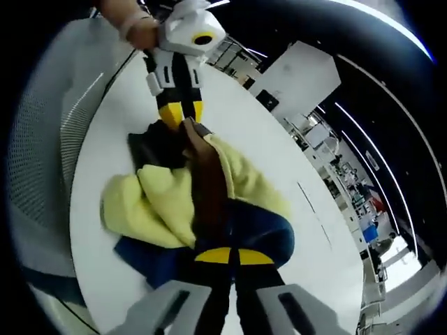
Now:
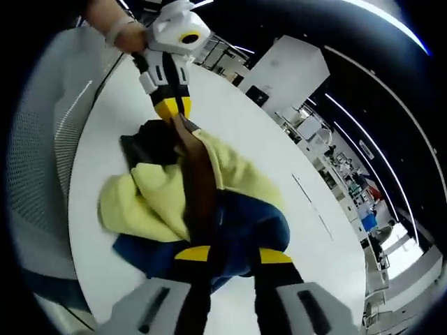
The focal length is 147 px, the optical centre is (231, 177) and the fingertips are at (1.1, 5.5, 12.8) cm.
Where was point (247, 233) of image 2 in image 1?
[255, 243]
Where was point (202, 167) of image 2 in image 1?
[211, 172]
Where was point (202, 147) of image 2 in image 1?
[213, 153]
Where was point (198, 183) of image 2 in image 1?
[207, 189]
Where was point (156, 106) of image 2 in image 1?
[160, 110]
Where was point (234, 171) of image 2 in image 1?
[246, 180]
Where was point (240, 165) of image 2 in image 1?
[252, 175]
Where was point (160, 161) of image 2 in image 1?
[168, 164]
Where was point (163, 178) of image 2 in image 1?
[170, 181]
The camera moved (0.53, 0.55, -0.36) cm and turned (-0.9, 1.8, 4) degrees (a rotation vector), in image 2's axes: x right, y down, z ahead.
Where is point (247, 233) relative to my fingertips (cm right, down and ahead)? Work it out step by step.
Same point in image 1: (255, 243)
Lens distortion: small
Without the rotation = (255, 243) rotated by (0.9, -1.8, -4) degrees = (255, 238)
Shift in x = 255 - 247 = 8 px, too small to triangulate
Depth: about 11.2 cm
Right of the camera: about 1.3 cm
Down from the camera: about 4.5 cm
From the fingertips = (right, down, depth) - fingertips = (1.3, 4.5, 11.2) - (1.1, 5.5, 12.8) = (0.2, -1.0, -1.6) cm
Between the fingers? maybe
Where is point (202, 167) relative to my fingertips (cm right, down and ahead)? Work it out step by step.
Same point in image 1: (211, 172)
Lens distortion: small
Without the rotation = (211, 172) rotated by (0.9, -1.8, -4) degrees = (206, 171)
Shift in x = 206 - 202 = 4 px, too small to triangulate
Depth: about 14.1 cm
Right of the camera = (x - centre x) * depth / focal length = (202 - 231) * 14.1 / 147 = -2.8 cm
Down from the camera = (y - centre y) * depth / focal length = (167 - 177) * 14.1 / 147 = -1.0 cm
From the fingertips = (right, down, depth) - fingertips = (-2.8, -1.0, 14.1) - (1.1, 5.5, 12.8) = (-3.9, -6.5, 1.3) cm
Between the fingers? no
